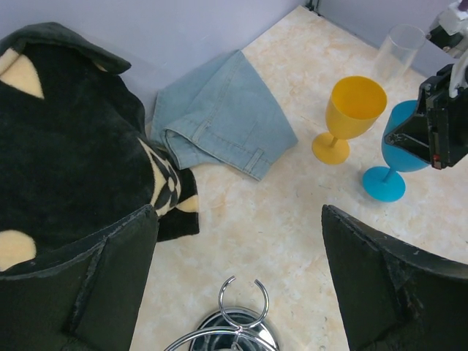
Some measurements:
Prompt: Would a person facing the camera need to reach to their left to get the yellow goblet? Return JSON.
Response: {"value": "yes"}

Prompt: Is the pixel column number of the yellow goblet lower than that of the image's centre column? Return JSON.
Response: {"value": "no"}

